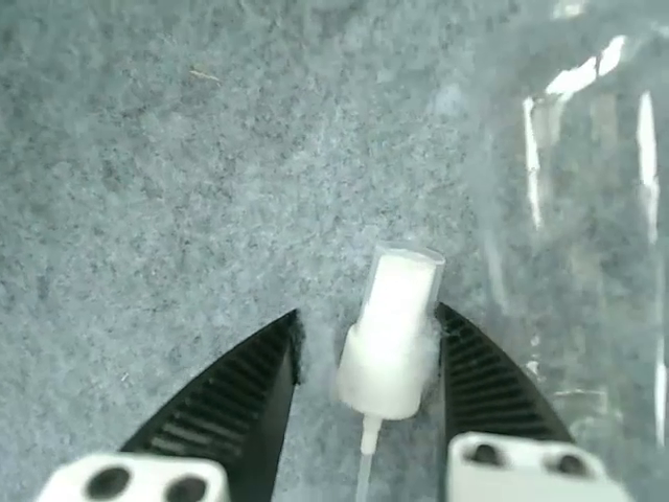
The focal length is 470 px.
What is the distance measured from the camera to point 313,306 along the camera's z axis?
0.133 meters

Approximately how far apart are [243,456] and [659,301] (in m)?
0.106

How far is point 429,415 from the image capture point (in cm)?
13.6

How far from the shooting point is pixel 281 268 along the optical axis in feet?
0.431

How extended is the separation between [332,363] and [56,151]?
9.8cm

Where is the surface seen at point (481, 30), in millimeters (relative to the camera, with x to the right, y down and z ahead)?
(34, -50, 109)

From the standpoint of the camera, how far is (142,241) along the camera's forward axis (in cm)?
13.6

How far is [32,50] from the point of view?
0.416 feet

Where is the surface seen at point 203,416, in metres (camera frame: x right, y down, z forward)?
(-0.025, 0.032, 0.091)

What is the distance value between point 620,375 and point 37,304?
6.70 inches

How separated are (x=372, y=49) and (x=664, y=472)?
0.138 m

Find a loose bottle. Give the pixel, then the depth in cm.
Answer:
(585, 209), 11.5 cm

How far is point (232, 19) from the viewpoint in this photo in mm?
117

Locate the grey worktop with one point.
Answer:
[156,157]

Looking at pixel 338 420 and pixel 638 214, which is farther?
pixel 338 420

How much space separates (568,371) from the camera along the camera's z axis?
0.126m

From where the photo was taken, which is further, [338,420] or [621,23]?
[338,420]

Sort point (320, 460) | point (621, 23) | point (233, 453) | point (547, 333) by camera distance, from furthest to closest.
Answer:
1. point (320, 460)
2. point (547, 333)
3. point (621, 23)
4. point (233, 453)

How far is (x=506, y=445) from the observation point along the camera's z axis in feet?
0.265
